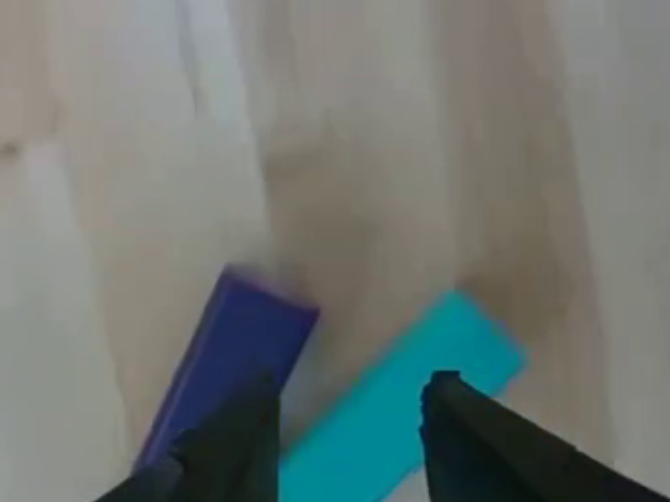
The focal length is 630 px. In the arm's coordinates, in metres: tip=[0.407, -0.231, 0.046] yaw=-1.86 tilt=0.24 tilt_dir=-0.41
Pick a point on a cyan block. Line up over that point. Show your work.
Cyan block: at (396, 425)
Going straight down, the gripper lands at: (331, 343)
Error right in the picture ≈ 0.015 m
Error up in the picture ≈ -0.019 m
Picture right, in the arm's axes = (cos(yaw), sin(yaw)) = (cos(-1.86), sin(-1.86)) = (-0.285, -0.958)
Picture up, in the arm's axes = (-sin(yaw), cos(yaw)) = (0.958, -0.285)
Move = error right * picture right + error up * picture up = 0.015 * (-0.285, -0.958) + (-0.019) * (0.958, -0.285) = (-0.022, -0.009) m
Goal = tip + move = (0.407, -0.231) + (-0.022, -0.009) = (0.385, -0.240) m
Length of the move = sqrt((-0.022)^2 + (-0.009)^2) = 0.024 m
Already lined up (within 0.02 m)? 0.024 >= 0.02, so no
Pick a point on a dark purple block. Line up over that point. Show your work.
Dark purple block: at (232, 360)
Going straight down, the gripper lands at: (331, 343)
Error right in the picture ≈ -0.023 m
Error up in the picture ≈ -0.002 m
Picture right, in the arm's axes = (cos(yaw), sin(yaw)) = (cos(-1.86), sin(-1.86)) = (-0.285, -0.958)
Picture up, in the arm's axes = (-sin(yaw), cos(yaw)) = (0.958, -0.285)
Move = error right * picture right + error up * picture up = -0.023 * (-0.285, -0.958) + (-0.002) * (0.958, -0.285) = (0.005, 0.023) m
Goal = tip + move = (0.407, -0.231) + (0.005, 0.023) = (0.412, -0.208) m
Length of the move = sqrt(0.005^2 + 0.023^2) = 0.024 m
Already lined up (within 0.02 m)? 0.024 >= 0.02, so no
